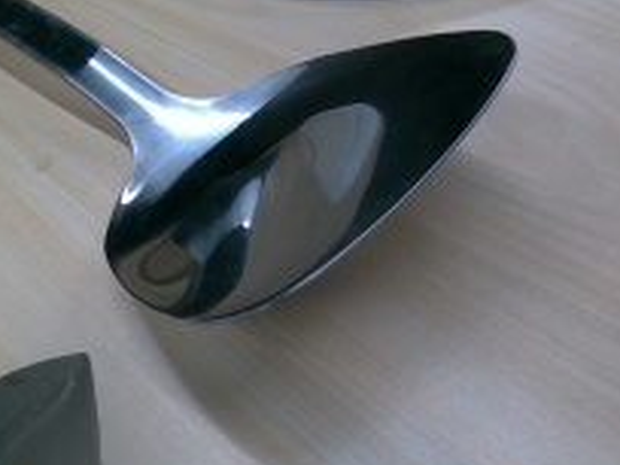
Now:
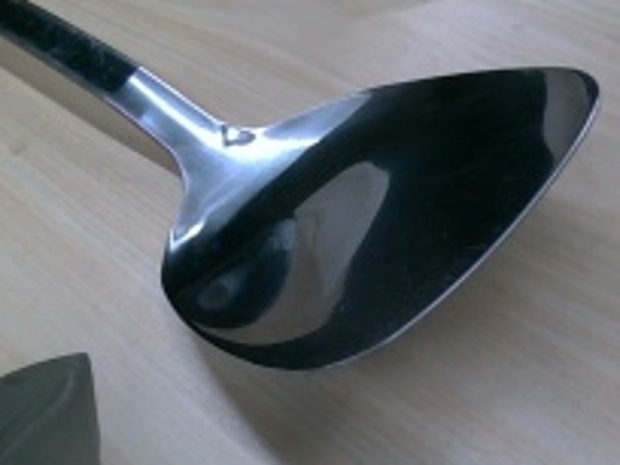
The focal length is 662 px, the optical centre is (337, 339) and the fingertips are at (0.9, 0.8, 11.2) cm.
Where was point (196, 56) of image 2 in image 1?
[206, 55]
